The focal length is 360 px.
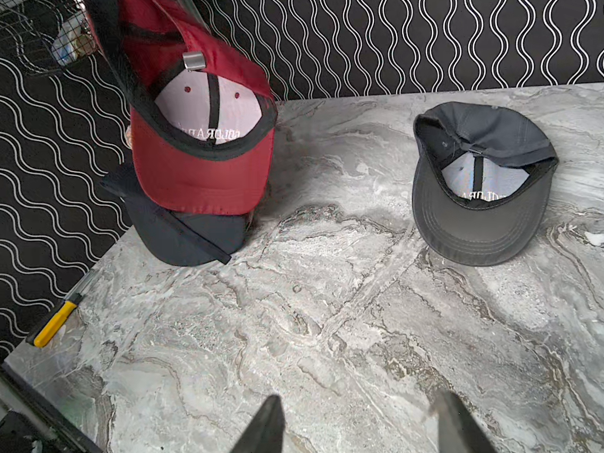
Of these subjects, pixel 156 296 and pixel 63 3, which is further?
pixel 63 3

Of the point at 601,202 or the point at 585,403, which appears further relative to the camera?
the point at 601,202

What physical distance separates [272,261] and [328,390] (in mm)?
217

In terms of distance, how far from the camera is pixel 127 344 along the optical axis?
577 mm

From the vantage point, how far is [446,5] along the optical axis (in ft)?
1.895

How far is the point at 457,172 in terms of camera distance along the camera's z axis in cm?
48.7

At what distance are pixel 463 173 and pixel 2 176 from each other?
0.784 m

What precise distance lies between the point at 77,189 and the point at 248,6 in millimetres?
509

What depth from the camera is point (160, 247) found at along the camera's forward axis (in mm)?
620

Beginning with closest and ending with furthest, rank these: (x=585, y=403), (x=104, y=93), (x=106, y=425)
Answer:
1. (x=585, y=403)
2. (x=106, y=425)
3. (x=104, y=93)

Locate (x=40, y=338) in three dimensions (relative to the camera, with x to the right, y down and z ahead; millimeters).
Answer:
(-408, 165, 662)

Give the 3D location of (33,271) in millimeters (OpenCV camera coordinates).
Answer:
(-489, 75, 770)

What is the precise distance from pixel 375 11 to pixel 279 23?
0.240m

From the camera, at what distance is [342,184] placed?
0.610 meters

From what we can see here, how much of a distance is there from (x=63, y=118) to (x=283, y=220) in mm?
492

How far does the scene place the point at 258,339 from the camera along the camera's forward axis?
480mm

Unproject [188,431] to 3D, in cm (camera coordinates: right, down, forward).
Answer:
(-12.2, 21.5, 44.1)

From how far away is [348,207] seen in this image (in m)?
0.568

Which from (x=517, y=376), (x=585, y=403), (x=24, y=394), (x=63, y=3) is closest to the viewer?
(x=585, y=403)

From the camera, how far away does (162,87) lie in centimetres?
46.9

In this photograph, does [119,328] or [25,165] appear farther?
[25,165]

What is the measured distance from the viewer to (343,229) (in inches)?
21.24

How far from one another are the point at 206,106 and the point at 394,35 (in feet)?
1.335
